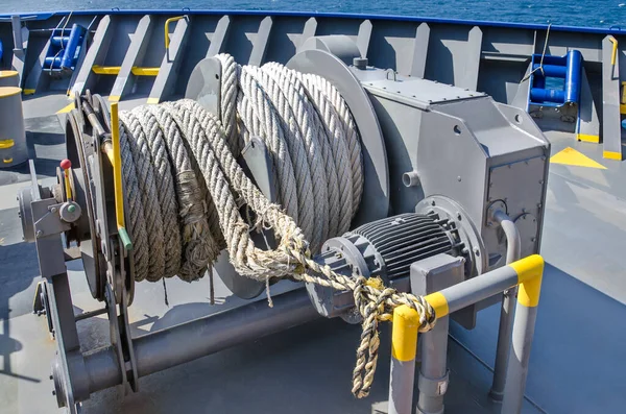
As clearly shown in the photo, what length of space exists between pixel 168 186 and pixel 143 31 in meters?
5.69

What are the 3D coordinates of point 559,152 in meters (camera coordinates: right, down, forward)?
(2.27, -0.50, 5.78)

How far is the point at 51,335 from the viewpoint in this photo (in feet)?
10.6

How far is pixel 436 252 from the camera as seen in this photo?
247cm

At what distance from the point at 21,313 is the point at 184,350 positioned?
126 cm

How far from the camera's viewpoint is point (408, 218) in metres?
2.58

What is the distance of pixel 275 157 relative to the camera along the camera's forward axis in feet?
8.67

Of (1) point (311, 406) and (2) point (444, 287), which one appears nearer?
(2) point (444, 287)

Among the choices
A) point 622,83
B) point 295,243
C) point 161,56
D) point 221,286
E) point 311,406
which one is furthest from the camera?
point 161,56

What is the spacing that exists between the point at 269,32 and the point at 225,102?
458 cm

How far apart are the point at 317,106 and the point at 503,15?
26172 mm

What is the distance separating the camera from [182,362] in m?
2.79

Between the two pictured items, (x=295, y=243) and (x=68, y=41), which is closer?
(x=295, y=243)

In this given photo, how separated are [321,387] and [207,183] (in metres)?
1.06

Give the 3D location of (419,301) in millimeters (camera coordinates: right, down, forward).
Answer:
(322, 286, 1890)

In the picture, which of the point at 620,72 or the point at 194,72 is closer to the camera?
the point at 194,72

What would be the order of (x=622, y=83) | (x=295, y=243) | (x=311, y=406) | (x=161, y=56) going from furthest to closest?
(x=161, y=56)
(x=622, y=83)
(x=311, y=406)
(x=295, y=243)

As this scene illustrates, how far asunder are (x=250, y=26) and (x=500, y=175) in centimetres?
552

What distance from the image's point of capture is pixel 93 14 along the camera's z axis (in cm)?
820

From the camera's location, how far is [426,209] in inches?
106

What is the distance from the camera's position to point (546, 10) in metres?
27.0

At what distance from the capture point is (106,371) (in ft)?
8.55

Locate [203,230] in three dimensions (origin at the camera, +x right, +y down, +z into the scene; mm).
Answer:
(-479, 105, 2756)
